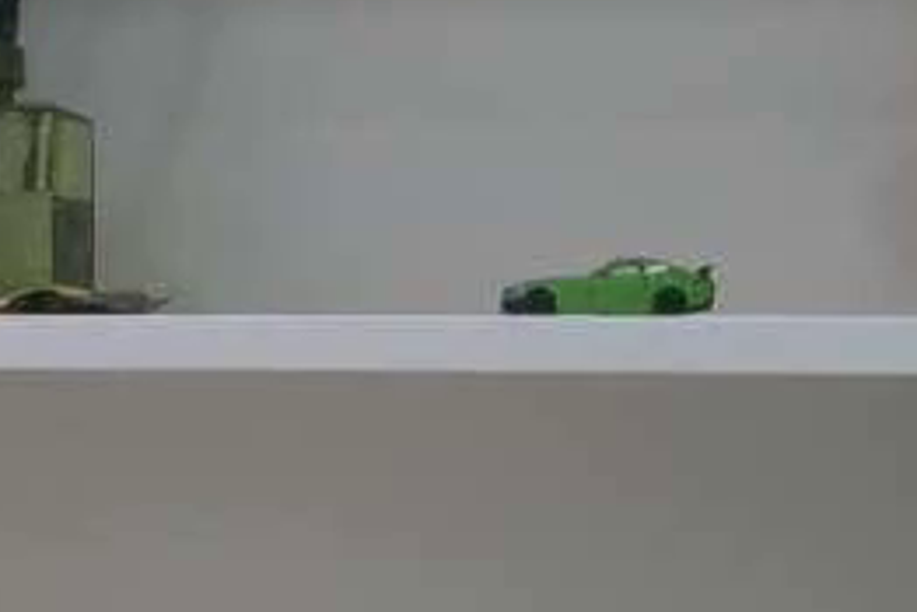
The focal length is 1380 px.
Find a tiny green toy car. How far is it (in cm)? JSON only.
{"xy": [628, 288], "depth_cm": 52.6}
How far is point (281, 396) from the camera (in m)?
0.694
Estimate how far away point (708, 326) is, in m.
0.433
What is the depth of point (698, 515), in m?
0.678
